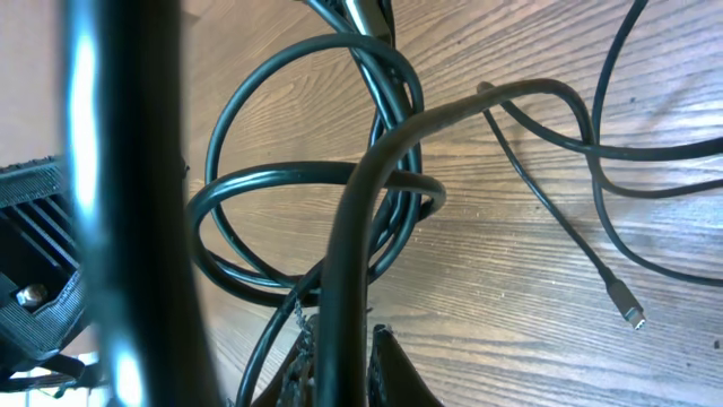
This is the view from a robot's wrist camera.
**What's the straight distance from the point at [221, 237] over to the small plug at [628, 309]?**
roughly 0.620 m

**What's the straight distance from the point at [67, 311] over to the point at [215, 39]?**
roughly 0.770 m

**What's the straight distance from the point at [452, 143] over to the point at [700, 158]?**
roughly 0.171 m

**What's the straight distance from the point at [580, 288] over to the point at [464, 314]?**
roughly 0.100 m

